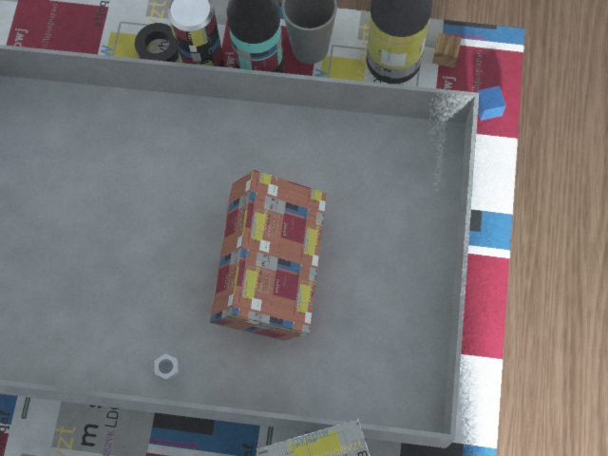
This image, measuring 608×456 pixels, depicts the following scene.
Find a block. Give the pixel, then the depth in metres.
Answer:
(490, 103), 1.163 metres

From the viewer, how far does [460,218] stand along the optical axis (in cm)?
112.2

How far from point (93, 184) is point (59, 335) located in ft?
0.619

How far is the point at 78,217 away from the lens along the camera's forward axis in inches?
45.25

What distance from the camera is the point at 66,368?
1.089 metres

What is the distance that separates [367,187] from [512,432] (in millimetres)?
725

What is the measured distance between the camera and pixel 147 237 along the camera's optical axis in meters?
1.139

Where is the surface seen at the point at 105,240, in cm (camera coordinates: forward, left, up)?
(113.9, 23.6, -1.5)

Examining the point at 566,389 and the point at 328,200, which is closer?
the point at 328,200

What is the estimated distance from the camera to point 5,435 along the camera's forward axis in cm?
106.8

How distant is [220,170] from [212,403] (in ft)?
0.926

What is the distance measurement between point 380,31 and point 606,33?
1.001m

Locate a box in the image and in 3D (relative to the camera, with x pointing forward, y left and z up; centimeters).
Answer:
[269, 257], at (104.3, 3.8, -3.3)

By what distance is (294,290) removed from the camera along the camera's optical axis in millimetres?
1048

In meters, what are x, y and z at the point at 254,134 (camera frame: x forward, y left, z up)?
(1.181, 0.062, 0.115)

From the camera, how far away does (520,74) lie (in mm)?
1206

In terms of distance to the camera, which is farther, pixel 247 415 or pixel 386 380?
pixel 386 380

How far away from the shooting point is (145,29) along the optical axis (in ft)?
3.986
